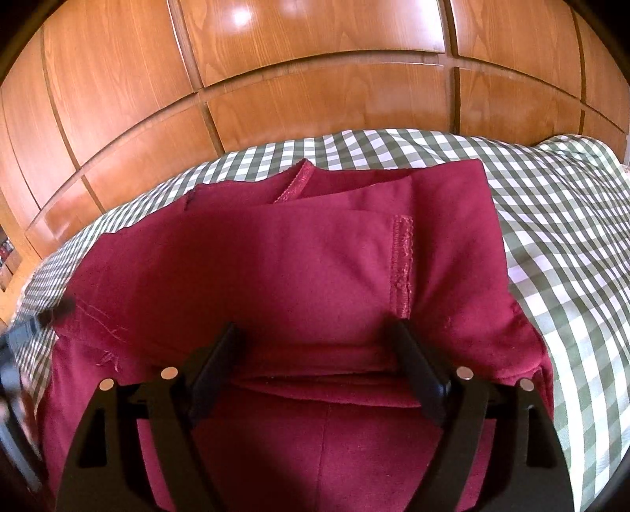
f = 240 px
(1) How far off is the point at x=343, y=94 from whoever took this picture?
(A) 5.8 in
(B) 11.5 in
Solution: B
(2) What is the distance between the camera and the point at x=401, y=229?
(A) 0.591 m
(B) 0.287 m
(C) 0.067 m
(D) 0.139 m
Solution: D
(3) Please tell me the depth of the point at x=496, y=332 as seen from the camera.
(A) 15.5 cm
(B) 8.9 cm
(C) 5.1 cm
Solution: B
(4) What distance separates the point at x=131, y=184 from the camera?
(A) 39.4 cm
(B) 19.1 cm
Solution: A
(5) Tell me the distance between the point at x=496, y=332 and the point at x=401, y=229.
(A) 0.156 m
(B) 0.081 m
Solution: B
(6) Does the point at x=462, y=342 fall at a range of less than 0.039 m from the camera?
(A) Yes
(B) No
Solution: B
